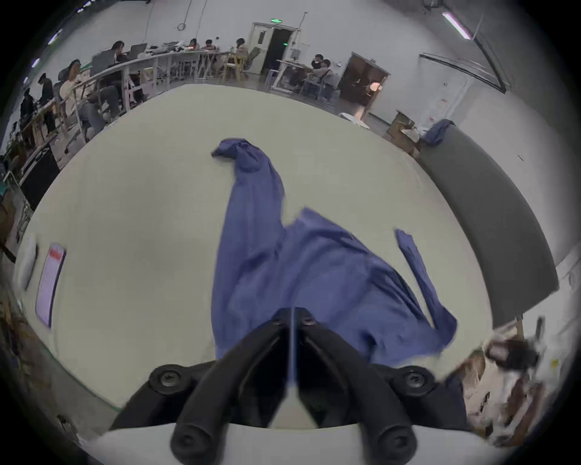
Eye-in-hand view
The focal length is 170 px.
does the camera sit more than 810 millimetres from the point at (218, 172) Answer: nope
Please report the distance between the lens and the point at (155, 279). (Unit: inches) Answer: around 8 inches
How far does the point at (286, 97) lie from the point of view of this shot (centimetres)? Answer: around 95 centimetres
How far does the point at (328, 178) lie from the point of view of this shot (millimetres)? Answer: around 469 millimetres
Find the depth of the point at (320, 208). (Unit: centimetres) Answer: around 38 centimetres
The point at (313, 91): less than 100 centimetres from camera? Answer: nope
